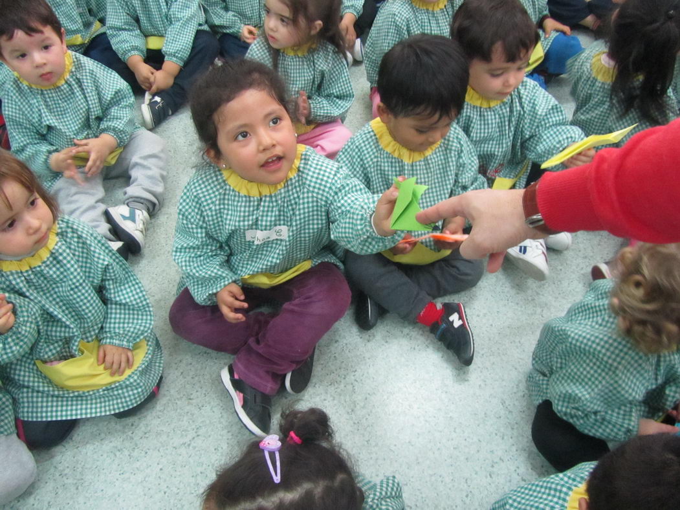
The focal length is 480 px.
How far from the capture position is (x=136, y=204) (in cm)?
148

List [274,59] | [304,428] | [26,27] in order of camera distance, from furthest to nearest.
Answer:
[274,59]
[26,27]
[304,428]

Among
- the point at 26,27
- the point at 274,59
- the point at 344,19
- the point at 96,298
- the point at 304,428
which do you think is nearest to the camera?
the point at 304,428

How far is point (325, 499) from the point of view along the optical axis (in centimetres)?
71

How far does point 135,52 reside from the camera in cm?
186

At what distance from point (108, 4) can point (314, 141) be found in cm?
102

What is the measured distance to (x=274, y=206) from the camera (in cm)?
106

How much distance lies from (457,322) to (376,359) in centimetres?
23

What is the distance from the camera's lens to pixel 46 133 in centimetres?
147

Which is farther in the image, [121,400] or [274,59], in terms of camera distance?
[274,59]

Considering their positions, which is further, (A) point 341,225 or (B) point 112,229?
(B) point 112,229

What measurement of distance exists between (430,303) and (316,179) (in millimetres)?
442

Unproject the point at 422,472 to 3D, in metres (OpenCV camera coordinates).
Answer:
(0.18, 0.47, 1.03)

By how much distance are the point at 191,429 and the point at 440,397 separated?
0.59 m

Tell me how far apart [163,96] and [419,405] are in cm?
149

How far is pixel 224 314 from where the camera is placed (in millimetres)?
1090

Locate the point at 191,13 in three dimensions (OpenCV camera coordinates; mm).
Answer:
(-594, -967, 1921)

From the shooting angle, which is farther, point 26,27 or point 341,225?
point 26,27

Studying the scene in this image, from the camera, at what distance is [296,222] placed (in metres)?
1.09

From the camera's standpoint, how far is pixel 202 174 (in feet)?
3.46

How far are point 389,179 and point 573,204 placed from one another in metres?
0.58

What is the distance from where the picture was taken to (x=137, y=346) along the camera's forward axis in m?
1.11

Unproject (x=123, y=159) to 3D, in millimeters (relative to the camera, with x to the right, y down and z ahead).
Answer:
(-729, -321, 1611)
